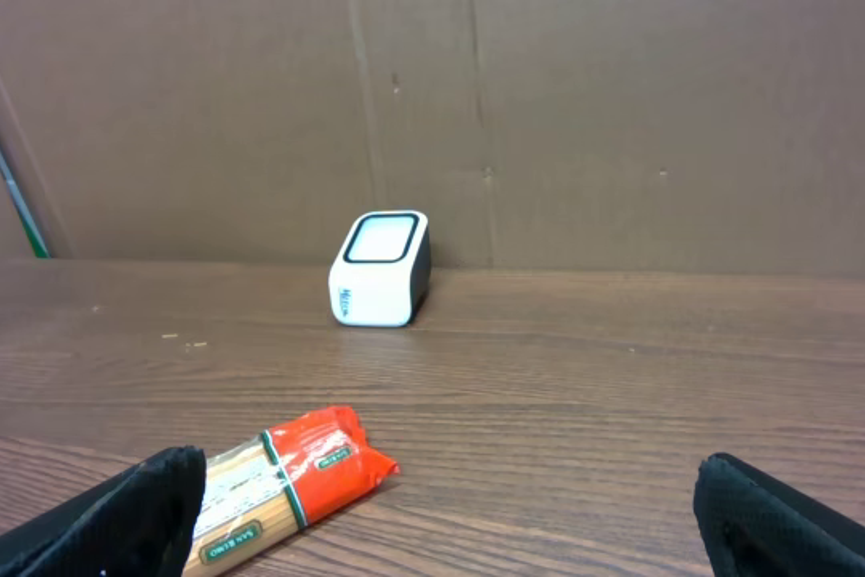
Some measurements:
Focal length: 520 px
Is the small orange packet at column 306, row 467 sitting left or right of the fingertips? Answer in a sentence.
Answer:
To grasp the small orange packet at column 306, row 467, the jaws have to slide left.
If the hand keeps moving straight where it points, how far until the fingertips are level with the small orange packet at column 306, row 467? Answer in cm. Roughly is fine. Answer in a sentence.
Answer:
The approach-axis offset between the TCP and the small orange packet at column 306, row 467 is 17 cm.
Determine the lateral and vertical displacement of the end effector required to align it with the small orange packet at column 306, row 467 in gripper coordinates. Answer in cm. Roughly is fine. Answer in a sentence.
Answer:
To center the small orange packet at column 306, row 467 on the tool axis, the gripper moves 9 cm to the left and 16 cm down.
